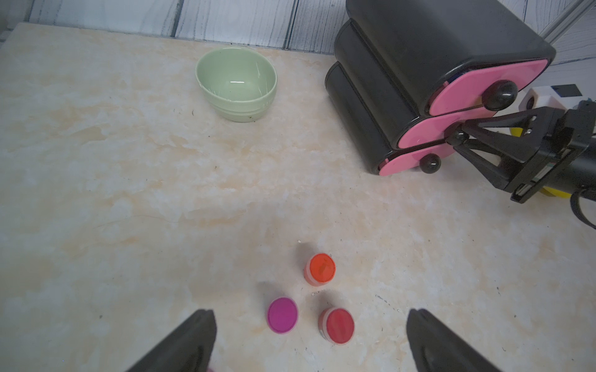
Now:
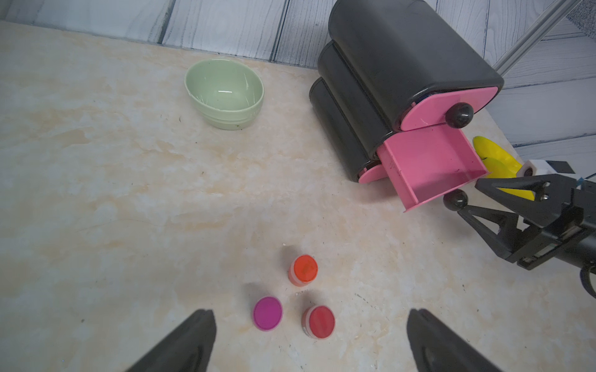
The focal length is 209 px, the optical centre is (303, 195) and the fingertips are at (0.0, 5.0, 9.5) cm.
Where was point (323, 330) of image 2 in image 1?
[341, 333]
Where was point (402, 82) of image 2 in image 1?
[432, 58]
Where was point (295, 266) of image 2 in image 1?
[311, 265]
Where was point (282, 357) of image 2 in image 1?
[298, 360]
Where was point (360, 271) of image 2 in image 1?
[381, 270]
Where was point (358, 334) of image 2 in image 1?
[379, 339]
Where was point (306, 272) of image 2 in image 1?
[323, 272]
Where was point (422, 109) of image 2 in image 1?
[456, 90]
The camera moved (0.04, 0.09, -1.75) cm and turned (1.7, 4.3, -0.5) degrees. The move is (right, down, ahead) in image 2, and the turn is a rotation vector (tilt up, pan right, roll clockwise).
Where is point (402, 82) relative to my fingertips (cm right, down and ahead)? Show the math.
In image 1: (432, 58)
Lens distortion: small
Without the rotation = (432, 58) rotated by (-1.7, -4.3, 0.5) degrees = (410, 73)
Parallax in y = 73 - 82 = -9 px, too small to triangulate
Depth by eye ≈ 24.1 cm
Right of the camera ≈ 11.4 cm
Down from the camera ≈ -12.3 cm
Offset = (right, down, depth) - fingertips = (11.4, -12.3, 24.1) - (0.0, 5.0, 9.5) = (11.4, -17.3, 14.6) cm
Would the fingertips close on that exact spot? no
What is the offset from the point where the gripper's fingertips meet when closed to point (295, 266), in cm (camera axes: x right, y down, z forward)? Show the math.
In image 1: (311, 265)
Lens distortion: small
Without the rotation = (311, 265) rotated by (-1.7, -4.3, 0.5) degrees = (295, 272)
Parallax in y = 272 - 266 = 6 px, too small to triangulate
Depth by eye ≈ 25.0 cm
Right of the camera ≈ -0.9 cm
Down from the camera ≈ 8.0 cm
Offset = (right, down, depth) - fingertips = (-0.9, 8.0, 25.0) - (0.0, 5.0, 9.5) = (-0.9, 3.0, 15.5) cm
Would the fingertips close on that exact spot? no
